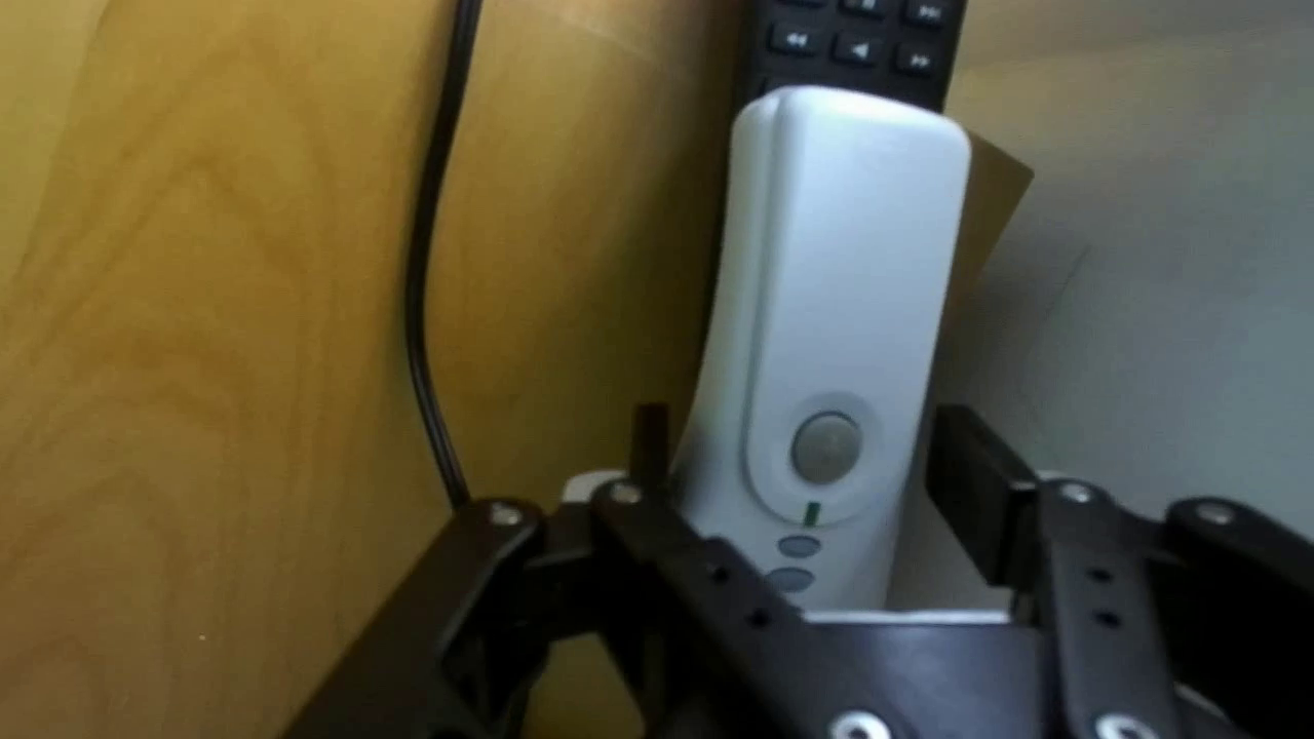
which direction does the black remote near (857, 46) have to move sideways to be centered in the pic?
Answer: Left
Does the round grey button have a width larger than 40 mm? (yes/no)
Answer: No
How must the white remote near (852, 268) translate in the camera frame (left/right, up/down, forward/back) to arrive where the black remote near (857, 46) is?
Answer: Right: 5 mm, then up: 50 mm, then forward: 16 mm
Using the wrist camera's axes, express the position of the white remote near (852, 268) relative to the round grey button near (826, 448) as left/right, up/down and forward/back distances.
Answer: Right: 4 mm, then up: 36 mm, then back: 6 mm
